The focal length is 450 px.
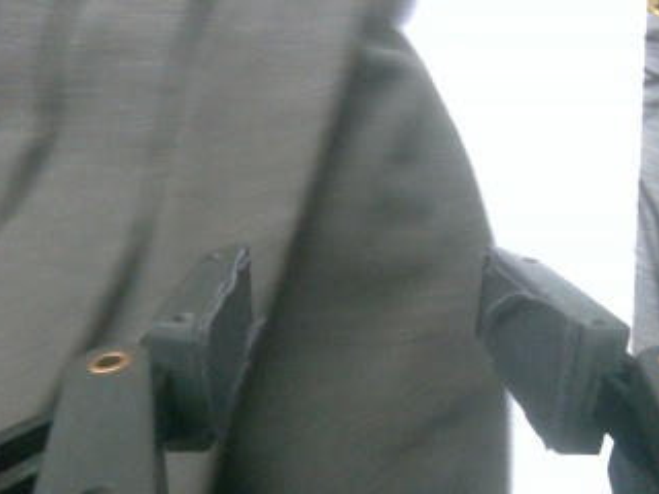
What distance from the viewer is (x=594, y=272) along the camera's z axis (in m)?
0.164

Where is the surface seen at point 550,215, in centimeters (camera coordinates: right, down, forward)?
(8.5, -1.2, 17.3)

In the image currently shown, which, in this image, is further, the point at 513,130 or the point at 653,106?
the point at 653,106

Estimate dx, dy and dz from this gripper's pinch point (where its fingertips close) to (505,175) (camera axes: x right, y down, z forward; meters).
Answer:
(0.063, -0.035, 0.068)

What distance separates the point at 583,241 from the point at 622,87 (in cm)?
7.5

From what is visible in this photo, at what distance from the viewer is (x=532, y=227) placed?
0.172 m

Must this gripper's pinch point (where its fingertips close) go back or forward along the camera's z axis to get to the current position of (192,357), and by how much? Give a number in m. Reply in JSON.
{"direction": "back", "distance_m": 0.043}

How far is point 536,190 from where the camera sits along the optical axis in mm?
177

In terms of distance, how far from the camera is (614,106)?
18.6 centimetres

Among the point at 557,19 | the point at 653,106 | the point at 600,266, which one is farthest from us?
the point at 653,106

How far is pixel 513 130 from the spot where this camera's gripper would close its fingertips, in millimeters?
115

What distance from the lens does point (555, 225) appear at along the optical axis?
0.172 m

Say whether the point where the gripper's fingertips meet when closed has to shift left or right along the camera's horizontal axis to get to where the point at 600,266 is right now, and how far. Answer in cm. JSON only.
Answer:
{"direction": "right", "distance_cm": 9.1}

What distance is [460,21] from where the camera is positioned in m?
0.208

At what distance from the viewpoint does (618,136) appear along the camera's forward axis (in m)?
0.182

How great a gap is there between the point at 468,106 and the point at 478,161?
2.7cm

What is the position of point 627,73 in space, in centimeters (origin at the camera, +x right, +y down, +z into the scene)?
(12.7, -7.5, 19.2)

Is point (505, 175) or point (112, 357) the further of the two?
point (505, 175)

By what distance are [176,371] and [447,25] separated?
0.200 meters

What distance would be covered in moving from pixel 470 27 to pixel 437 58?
2.4 cm

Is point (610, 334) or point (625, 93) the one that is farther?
point (625, 93)

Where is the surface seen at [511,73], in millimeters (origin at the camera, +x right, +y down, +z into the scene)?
(80, -76, 196)

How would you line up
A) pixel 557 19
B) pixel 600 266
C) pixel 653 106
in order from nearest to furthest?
pixel 600 266 < pixel 557 19 < pixel 653 106

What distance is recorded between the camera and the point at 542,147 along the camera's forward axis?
0.183 metres

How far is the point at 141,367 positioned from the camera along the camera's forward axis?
0.217ft

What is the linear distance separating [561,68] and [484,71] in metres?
0.032

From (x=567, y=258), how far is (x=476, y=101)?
0.076 metres
